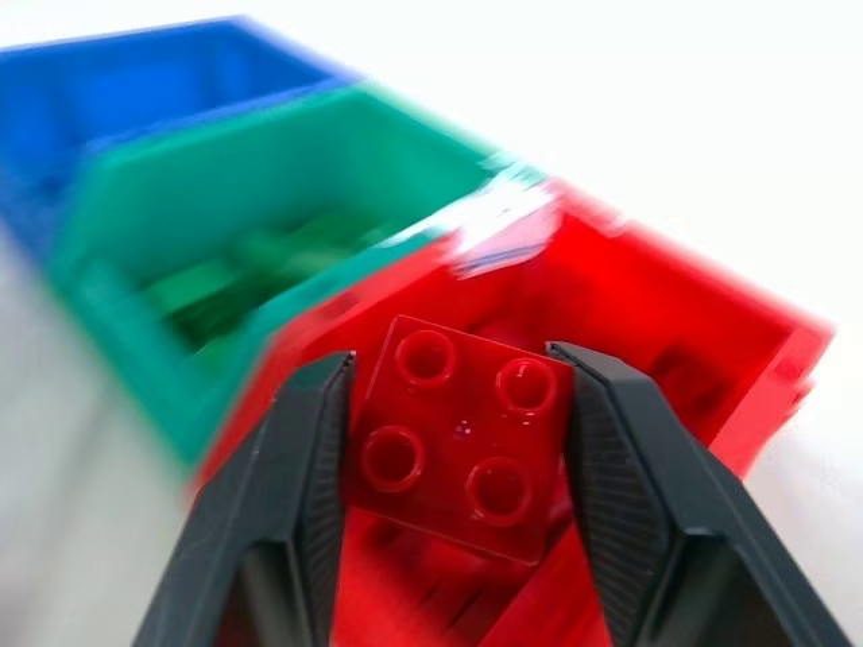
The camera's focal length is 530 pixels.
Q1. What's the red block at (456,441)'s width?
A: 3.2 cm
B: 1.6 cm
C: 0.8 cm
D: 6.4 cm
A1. A

